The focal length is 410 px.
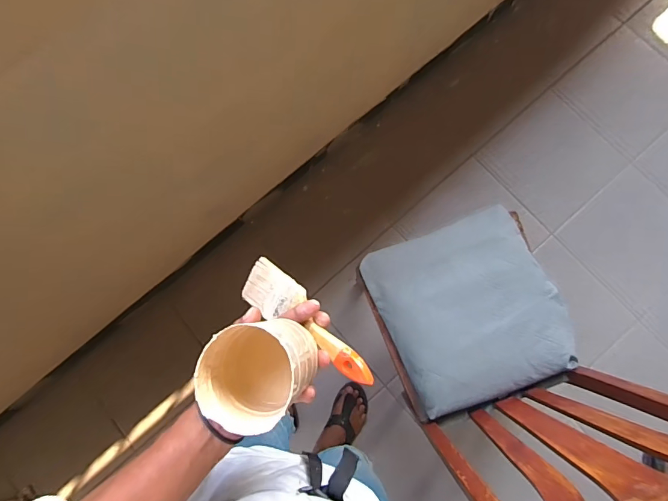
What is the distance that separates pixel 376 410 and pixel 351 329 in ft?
0.937

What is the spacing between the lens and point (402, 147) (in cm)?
154.6

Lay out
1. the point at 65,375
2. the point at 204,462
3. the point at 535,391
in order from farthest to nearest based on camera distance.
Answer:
the point at 65,375 > the point at 535,391 > the point at 204,462

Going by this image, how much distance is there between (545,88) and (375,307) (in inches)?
46.20

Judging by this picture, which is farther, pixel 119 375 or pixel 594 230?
pixel 594 230

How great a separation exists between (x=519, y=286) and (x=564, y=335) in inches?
5.97

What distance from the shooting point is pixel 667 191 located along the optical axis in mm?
1528

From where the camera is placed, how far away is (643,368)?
4.793 feet

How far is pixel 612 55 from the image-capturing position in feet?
5.188

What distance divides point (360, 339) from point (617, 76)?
1.386 metres

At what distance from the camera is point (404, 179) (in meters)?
1.529

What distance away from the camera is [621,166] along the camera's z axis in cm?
155.2

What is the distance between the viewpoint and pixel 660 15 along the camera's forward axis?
1.603m

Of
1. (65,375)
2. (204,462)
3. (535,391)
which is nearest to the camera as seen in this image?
(204,462)

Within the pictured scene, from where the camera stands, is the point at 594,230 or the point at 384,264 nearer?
the point at 384,264

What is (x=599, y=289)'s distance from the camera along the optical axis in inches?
59.82

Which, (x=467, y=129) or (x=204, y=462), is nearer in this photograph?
(x=204, y=462)

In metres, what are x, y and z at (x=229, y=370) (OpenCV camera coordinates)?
(-0.107, 0.124, 0.427)

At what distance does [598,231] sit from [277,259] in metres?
1.284

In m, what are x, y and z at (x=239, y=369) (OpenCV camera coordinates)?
(-0.101, 0.126, 0.441)

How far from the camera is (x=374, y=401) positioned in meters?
1.409

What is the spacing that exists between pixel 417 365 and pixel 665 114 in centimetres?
142.7

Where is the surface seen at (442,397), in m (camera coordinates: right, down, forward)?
(0.246, 0.334, 0.946)
